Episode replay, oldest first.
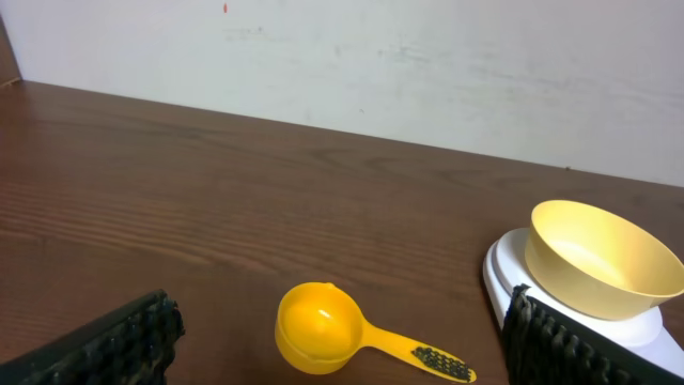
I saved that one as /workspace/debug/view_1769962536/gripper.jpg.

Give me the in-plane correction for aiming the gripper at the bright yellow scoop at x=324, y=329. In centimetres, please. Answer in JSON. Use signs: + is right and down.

{"right_cm": -1.5, "down_cm": 13.9}

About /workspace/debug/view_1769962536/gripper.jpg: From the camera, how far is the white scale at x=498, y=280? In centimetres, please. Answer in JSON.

{"answer_cm": 32.2}

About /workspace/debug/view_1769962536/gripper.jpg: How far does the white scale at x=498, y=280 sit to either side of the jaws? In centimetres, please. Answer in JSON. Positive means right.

{"right_cm": 14.3}

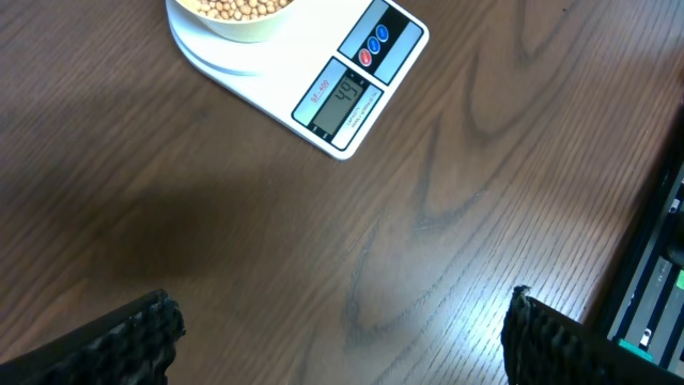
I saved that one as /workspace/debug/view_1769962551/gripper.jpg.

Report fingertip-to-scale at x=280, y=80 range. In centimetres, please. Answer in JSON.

{"answer_cm": 24.6}

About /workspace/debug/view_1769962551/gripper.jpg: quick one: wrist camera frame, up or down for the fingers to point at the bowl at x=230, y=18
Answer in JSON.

{"answer": "up"}

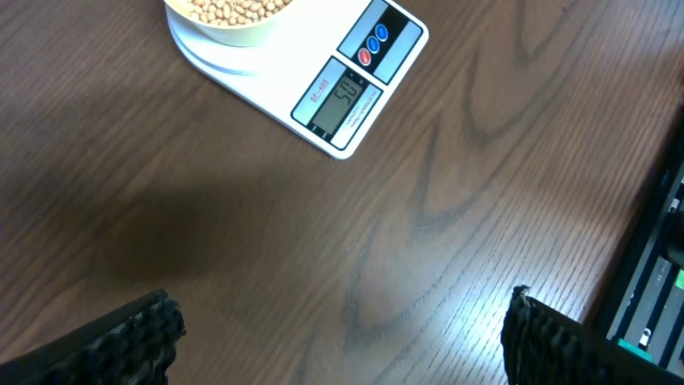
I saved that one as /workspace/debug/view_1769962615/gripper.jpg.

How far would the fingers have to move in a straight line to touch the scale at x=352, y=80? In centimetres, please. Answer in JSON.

{"answer_cm": 24.8}

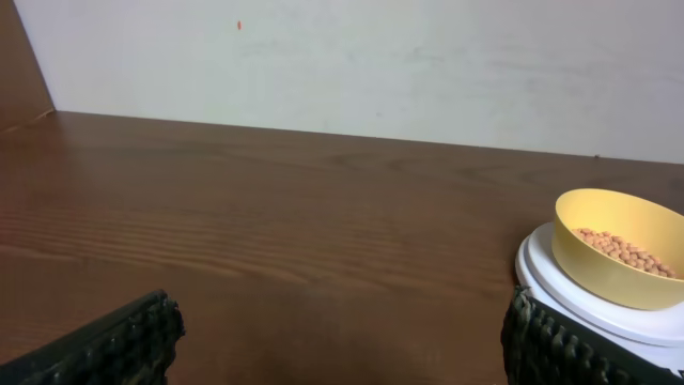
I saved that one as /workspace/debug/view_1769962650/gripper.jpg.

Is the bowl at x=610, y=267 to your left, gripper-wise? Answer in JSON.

{"answer": false}

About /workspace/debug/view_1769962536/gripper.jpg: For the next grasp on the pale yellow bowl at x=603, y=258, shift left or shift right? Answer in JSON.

{"answer": "right"}

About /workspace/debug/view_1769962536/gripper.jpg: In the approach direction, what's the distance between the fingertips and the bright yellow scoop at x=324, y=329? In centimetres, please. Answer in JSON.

{"answer_cm": 12.3}

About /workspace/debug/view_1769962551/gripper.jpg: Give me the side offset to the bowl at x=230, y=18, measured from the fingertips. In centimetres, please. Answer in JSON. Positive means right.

{"right_cm": -8.4}

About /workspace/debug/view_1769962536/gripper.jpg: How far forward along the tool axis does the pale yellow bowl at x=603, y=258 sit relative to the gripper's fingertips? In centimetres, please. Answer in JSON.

{"answer_cm": 19.9}

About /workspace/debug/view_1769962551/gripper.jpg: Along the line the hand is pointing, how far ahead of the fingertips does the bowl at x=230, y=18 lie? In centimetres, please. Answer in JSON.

{"answer_cm": 21.4}

